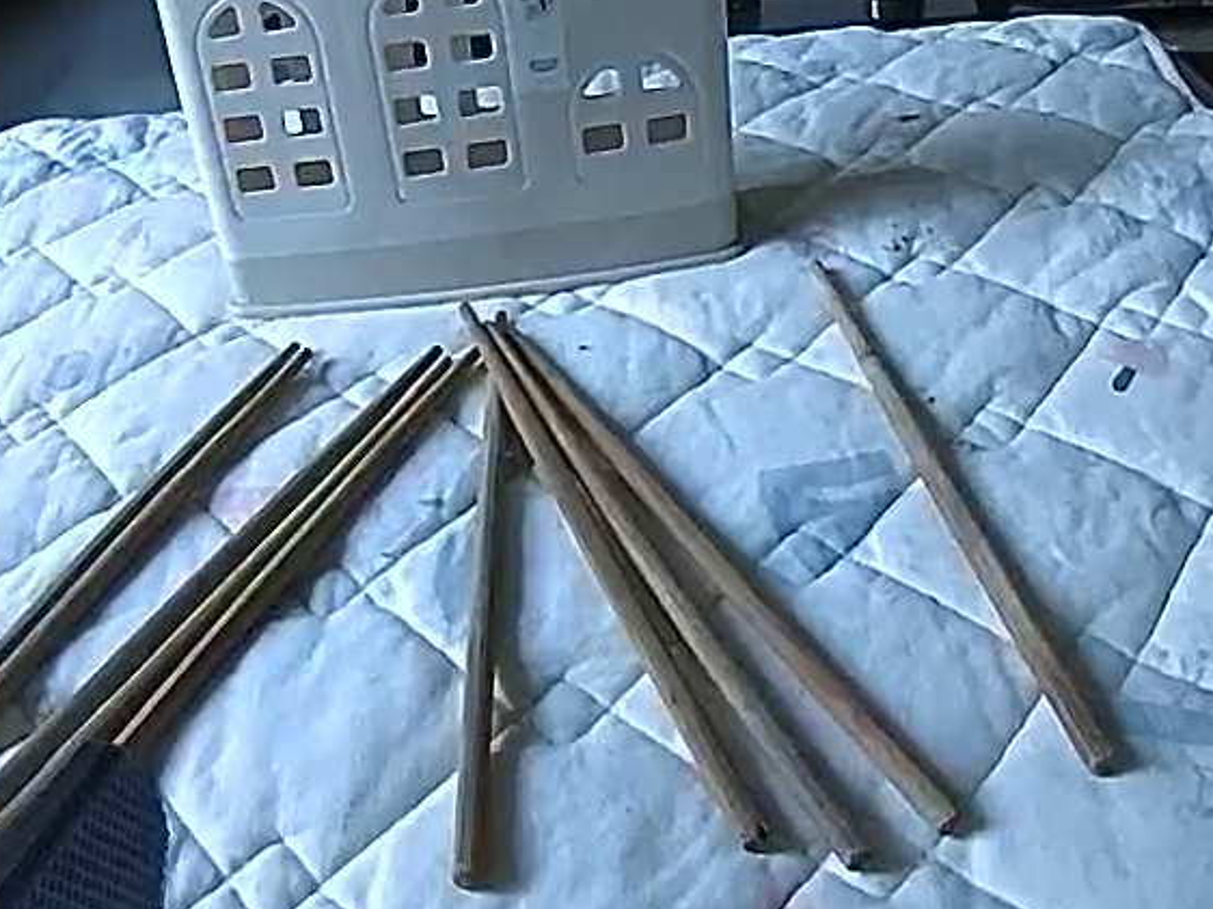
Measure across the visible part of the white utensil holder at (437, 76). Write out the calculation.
Real size: about 18.7 cm
Opposite edges: (189, 116), (726, 45)
Size in the image = sqrt((726 - 189)^2 + (116 - 45)^2) = 542 px
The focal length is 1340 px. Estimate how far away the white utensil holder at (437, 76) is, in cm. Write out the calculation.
Distance = focal length * real size / size in the image = 1340 * 18.7 / 542 = 46.2 cm
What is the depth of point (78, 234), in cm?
56.0
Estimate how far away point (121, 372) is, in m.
0.446
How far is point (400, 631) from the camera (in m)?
0.324
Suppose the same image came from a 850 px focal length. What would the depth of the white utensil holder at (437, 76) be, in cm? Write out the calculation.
Distance = focal length * real size / size in the image = 850 * 18.7 / 542 = 29.3 cm
